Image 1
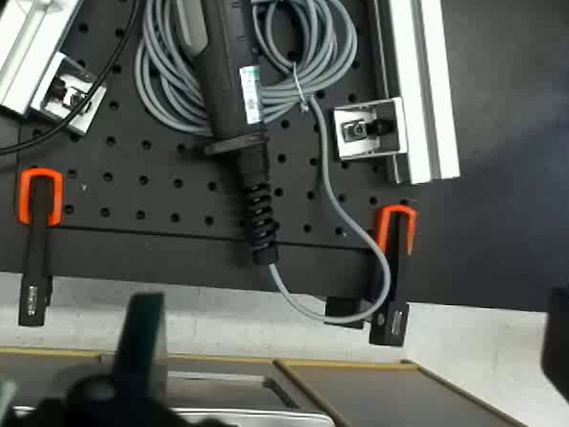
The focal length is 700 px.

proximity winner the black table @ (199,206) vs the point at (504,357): The black table @ (199,206)
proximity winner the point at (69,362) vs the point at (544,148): The point at (544,148)
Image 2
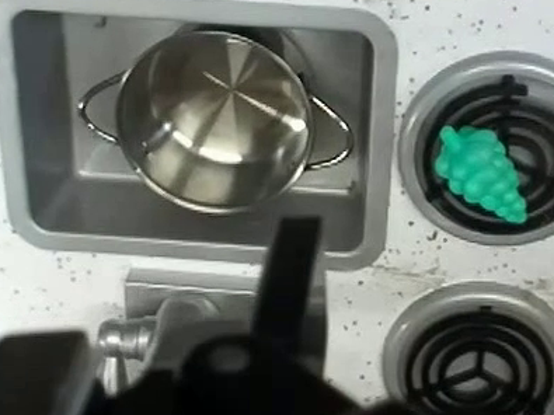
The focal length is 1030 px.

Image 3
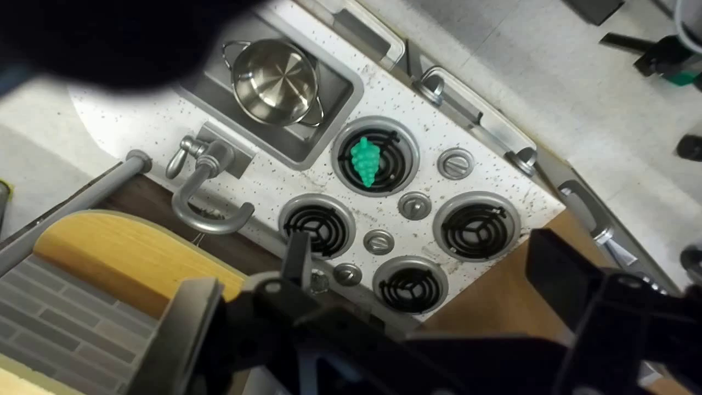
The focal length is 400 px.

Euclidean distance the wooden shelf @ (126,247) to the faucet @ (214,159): 0.191 m
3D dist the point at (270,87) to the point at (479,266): 0.446 m
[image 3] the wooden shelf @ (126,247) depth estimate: 0.441 m
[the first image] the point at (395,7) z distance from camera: 0.566 m
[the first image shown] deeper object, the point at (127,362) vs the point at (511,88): The point at (511,88)
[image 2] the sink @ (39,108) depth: 0.704 m
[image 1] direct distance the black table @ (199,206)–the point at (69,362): 0.666 m
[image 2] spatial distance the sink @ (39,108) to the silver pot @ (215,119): 0.113 m
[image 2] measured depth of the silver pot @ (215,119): 0.710 m
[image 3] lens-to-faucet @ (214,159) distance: 0.590 m
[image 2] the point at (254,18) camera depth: 0.623 m
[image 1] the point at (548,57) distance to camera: 0.656 m
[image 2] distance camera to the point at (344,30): 0.621 m
